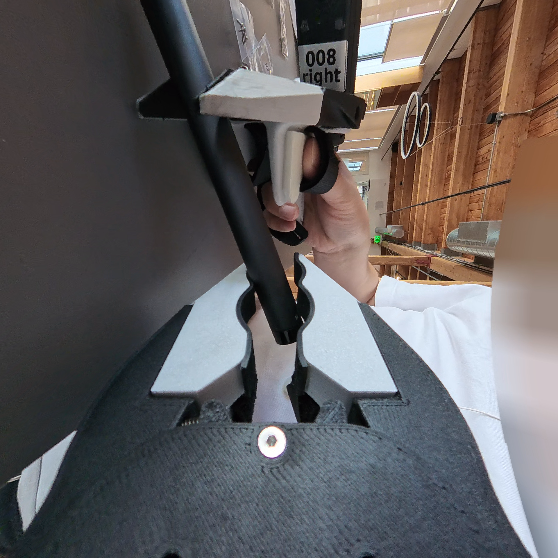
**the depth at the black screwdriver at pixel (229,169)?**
Seen from the camera, the black screwdriver at pixel (229,169) lies at a depth of 95 mm.

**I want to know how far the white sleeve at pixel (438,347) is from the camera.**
The estimated depth of the white sleeve at pixel (438,347) from the camera is 251 mm.

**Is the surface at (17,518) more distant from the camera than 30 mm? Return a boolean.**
true

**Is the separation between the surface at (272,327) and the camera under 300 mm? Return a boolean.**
true

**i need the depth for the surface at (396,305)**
The distance from the camera to the surface at (396,305) is 334 mm.

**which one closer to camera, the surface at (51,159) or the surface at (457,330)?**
From the camera's viewpoint, the closer of the surface at (51,159) and the surface at (457,330) is the surface at (51,159).

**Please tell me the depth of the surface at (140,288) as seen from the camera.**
Looking through the camera, the surface at (140,288) is about 103 mm away.

